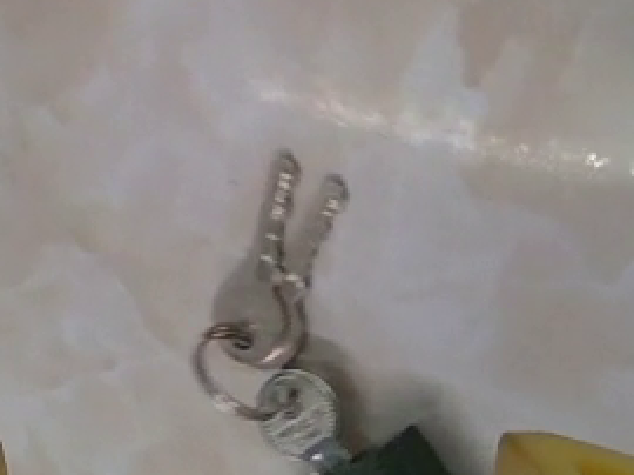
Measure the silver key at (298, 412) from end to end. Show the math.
Actual size ≈ 1.8 cm
Opposite edges: (290, 371), (310, 465)
Apparent size = √((310 - 290)² + (465 - 371)²) = 96 px
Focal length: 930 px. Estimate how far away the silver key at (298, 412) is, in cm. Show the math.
Depth = focal length × actual size / apparent size = 930 × 1.8 / 96 = 17.4 cm
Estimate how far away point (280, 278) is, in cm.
17.5
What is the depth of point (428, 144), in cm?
15.9
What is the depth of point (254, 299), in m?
0.179
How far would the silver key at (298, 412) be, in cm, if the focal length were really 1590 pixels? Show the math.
Depth = focal length × actual size / apparent size = 1590 × 1.8 / 96 = 29.8 cm
